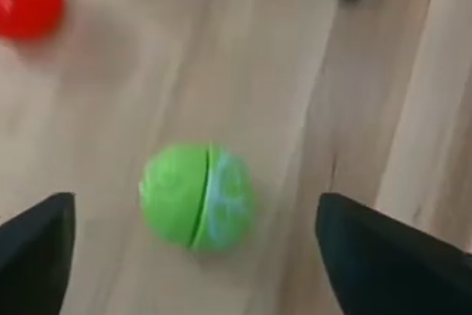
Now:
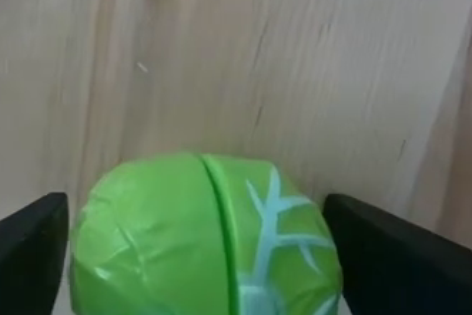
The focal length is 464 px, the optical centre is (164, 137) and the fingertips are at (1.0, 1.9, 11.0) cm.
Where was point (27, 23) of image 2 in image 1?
[119, 101]
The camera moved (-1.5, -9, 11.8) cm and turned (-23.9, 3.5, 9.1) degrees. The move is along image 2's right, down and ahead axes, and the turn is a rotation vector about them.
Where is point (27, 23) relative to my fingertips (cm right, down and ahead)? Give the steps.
In image 1: (119, 101)
Lens distortion: small
Without the rotation = (119, 101) rotated by (23.9, -3.5, -9.1) degrees = (59, -102)
Parallax in y = -102 - 23 = -125 px
Pixels from centre = -102 - 137 = -239 px
Depth = (focal length * move down - pixels from centre * move ahead) / parallax = (464 * (-9) - (-239) * 11.8) / (-125) = (-4176 - (-2820.2)) / (-125) = -1355.8 / (-125) = 10.8 cm
Right of the camera = (x - centre x) * depth / focal length = (27 - 164) * 10.8 / 464 = -3.2 cm
Down from the camera = (y - centre y) * depth / focal length = (23 - 137) * 10.8 / 464 = -2.7 cm
Offset = (right, down, depth) - fingertips = (-3.2, -2.7, 10.8) - (1.0, 1.9, 11.0) = (-4.2, -4.6, -0.2) cm
Between the fingers? no
